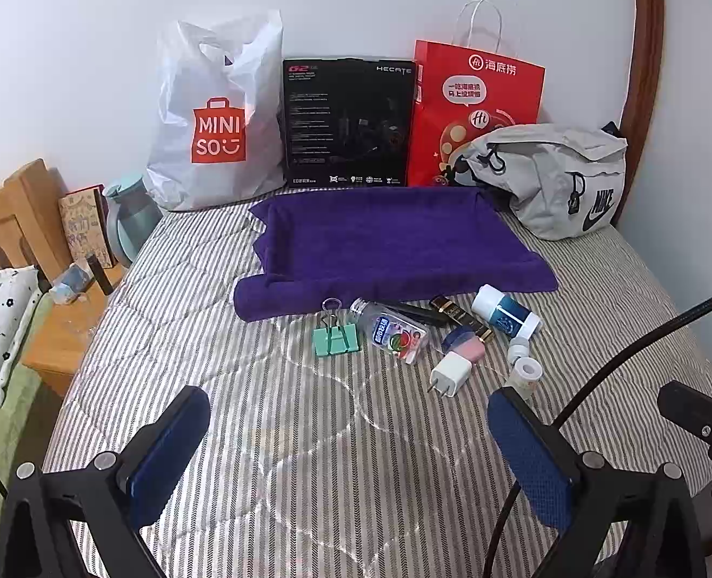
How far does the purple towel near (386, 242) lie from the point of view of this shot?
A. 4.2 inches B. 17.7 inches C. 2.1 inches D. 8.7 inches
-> B.
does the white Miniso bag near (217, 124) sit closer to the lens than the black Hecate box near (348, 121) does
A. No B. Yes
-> B.
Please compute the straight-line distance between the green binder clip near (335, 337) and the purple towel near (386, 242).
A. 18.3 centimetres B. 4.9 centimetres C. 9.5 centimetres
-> A.
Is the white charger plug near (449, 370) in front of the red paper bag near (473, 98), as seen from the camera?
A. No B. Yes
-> B.
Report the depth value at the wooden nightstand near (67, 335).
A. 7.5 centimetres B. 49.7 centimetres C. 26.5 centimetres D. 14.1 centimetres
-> B.
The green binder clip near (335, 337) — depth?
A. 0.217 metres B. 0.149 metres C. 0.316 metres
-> C.
